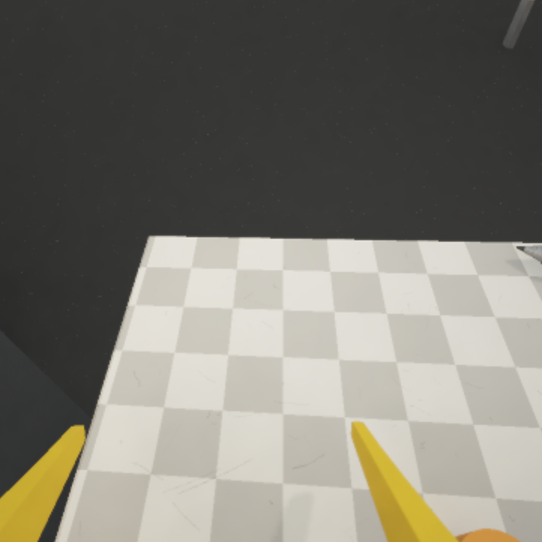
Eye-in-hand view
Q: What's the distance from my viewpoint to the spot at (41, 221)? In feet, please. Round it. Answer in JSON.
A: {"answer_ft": 5}
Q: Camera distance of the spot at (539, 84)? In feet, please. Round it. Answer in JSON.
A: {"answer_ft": 7}
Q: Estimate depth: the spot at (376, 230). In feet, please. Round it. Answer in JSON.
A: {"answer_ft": 5}
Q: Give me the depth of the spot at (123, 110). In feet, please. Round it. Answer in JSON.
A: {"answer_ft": 6}
